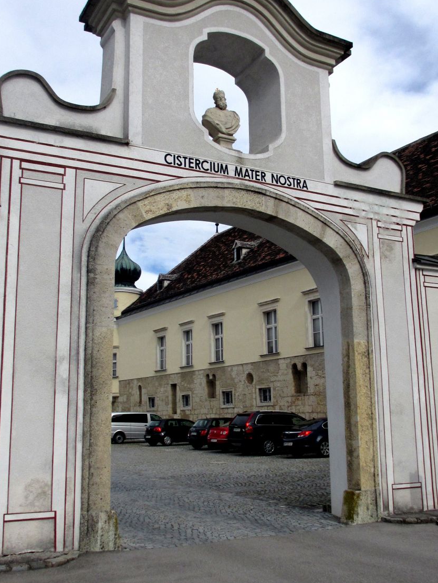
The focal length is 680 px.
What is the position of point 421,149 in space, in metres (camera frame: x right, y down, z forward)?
(7.60, -5.32, 25.39)

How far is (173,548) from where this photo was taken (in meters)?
7.68

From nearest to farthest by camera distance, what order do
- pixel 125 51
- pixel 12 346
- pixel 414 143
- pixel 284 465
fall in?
pixel 12 346, pixel 125 51, pixel 284 465, pixel 414 143

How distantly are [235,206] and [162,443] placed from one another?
2276 centimetres

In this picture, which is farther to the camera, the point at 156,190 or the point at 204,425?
the point at 204,425

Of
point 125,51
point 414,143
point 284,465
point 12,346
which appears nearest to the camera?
point 12,346

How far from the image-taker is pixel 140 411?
128ft

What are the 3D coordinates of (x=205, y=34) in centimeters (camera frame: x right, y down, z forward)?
(-19, -348, 924)

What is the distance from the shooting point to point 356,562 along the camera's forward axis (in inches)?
273

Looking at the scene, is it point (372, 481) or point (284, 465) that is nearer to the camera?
point (372, 481)

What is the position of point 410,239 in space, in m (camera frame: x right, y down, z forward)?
(2.95, -0.80, 10.45)

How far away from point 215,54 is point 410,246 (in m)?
4.15

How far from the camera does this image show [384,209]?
1035 cm

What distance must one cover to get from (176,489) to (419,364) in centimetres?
568

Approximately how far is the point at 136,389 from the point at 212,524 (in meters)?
30.9

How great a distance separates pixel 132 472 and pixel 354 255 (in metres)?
9.99

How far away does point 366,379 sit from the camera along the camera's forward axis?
9.48m

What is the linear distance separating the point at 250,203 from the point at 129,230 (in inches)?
70.2

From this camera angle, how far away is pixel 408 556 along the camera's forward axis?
7.19 m

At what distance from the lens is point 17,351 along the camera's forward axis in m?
7.27

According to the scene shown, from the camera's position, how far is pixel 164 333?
37.1 metres

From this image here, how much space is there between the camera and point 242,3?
9.60 meters
